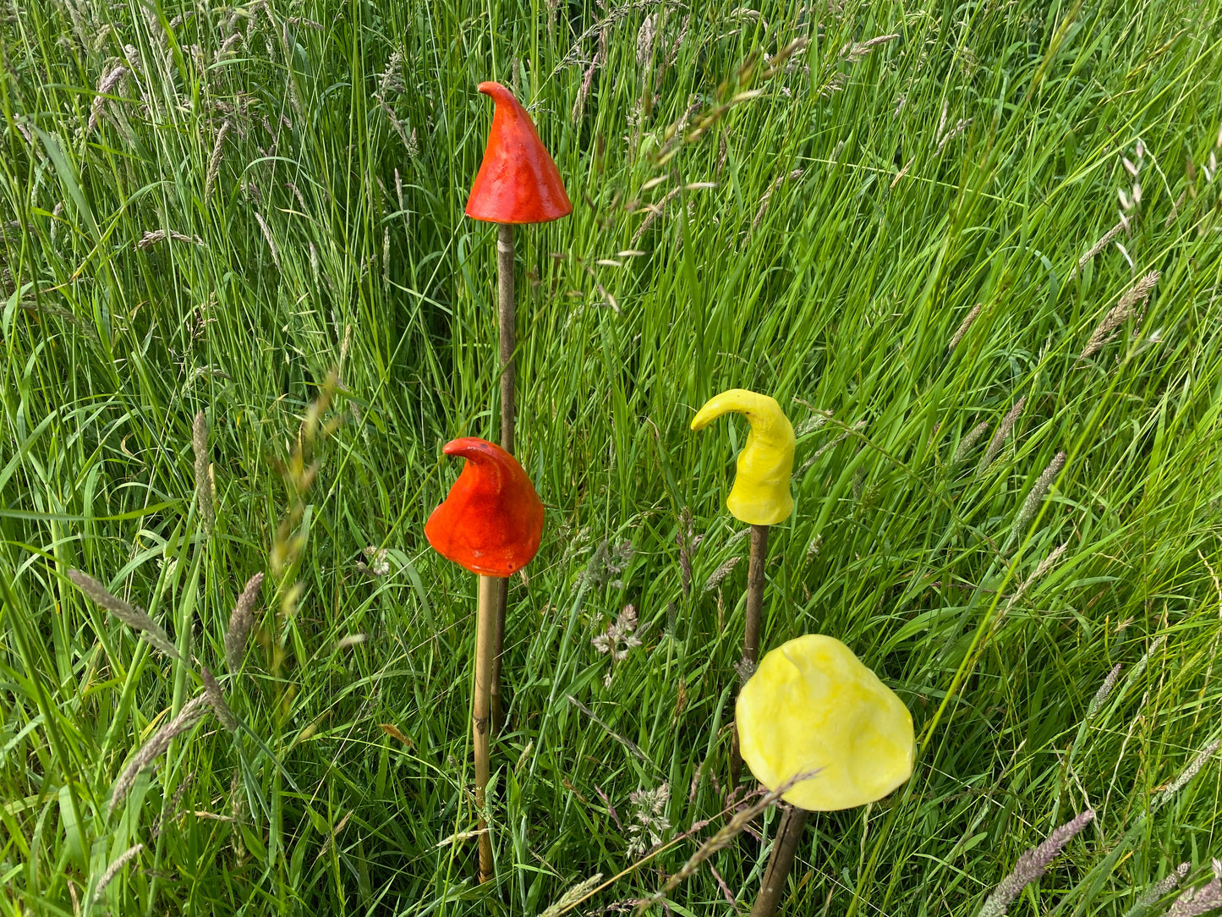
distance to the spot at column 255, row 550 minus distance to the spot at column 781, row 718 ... 32.9 cm
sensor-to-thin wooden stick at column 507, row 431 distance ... 81.8 cm
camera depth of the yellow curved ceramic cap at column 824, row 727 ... 62.0 cm
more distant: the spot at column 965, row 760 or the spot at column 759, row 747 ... the spot at column 965, row 760
